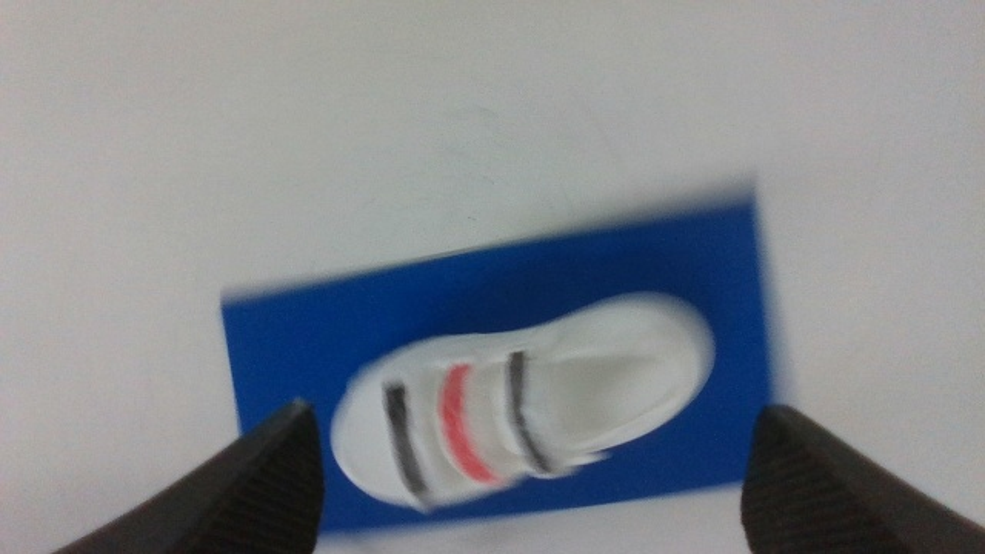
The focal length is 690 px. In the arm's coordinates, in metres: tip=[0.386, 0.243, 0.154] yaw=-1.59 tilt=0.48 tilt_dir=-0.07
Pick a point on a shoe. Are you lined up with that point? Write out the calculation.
Shoe: pixel (524, 402)
Going straight down, the gripper lands at: (503, 422)
Error right in the image ~ 0.007 m
Error up in the image ~ 0.006 m
Image right, in the arm's axes = (cos(yaw), sin(yaw)) = (cos(-1.59), sin(-1.59)) = (-0.019, -1.000)
Image up, in the arm's axes = (-sin(yaw), cos(yaw)) = (1.000, -0.019)
Move = error right * image right + error up * image up = 0.007 * (-0.019, -1.000) + 0.006 * (1.000, -0.019) = (0.006, -0.007) m
New position = tip + move = (0.386, 0.243) + (0.006, -0.007) = (0.392, 0.236) m
Length of the move = sqrt(0.006**2 + (-0.007)**2) = 0.009 m
Lined up (within 0.02 m)? 0.009 < 0.02, so yes
